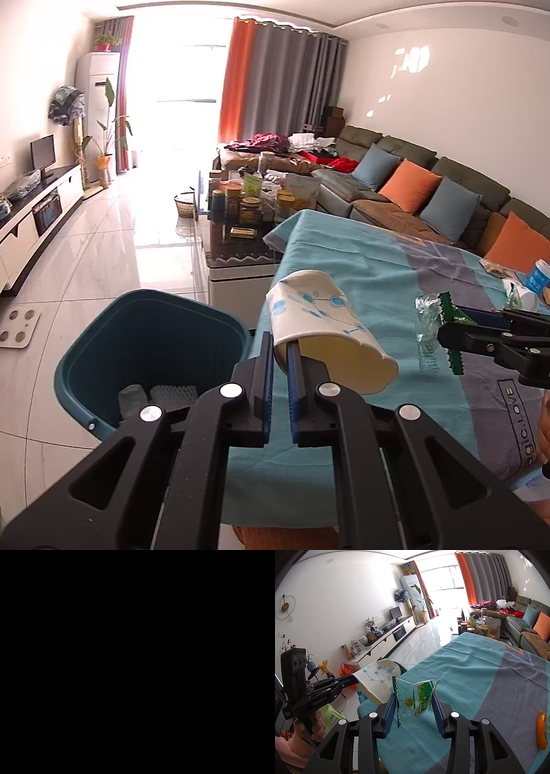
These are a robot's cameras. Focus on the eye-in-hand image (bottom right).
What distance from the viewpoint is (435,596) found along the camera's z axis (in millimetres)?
3233

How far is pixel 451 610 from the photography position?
3364 millimetres

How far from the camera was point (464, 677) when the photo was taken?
8.20 inches

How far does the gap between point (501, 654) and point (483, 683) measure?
12.9 centimetres

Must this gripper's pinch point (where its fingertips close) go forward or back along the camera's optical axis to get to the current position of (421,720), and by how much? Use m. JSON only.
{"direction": "forward", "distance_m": 0.036}

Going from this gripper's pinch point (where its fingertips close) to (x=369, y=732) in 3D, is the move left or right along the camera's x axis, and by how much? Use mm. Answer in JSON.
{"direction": "left", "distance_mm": 29}

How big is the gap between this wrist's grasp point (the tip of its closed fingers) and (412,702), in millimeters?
21

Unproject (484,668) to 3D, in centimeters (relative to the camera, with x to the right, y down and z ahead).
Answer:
(16.3, -0.2, 20.2)

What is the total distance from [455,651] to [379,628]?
7.139 ft

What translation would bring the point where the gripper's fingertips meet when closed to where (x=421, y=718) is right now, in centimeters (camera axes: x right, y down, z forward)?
(1.2, 4.8, 3.8)

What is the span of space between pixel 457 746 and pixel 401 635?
2.427m

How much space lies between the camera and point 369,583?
5.490 feet

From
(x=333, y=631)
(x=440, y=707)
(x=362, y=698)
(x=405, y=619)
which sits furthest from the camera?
(x=405, y=619)

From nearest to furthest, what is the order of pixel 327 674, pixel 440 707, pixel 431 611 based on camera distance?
1. pixel 440 707
2. pixel 327 674
3. pixel 431 611

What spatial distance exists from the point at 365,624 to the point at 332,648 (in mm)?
847

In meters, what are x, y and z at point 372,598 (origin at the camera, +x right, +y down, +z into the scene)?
(-0.932, -1.608, 1.860)

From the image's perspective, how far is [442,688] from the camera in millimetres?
204

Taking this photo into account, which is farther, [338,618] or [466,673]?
[338,618]

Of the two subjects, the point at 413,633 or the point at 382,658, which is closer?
the point at 382,658

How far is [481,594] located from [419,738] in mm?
3800

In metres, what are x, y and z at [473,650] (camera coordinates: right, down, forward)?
(0.173, -0.053, 0.262)

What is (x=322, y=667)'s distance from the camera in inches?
42.17

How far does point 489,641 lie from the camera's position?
278 mm

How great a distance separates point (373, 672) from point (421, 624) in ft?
10.454

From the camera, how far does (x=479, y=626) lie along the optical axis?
0.841m

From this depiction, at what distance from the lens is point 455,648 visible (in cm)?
29.7
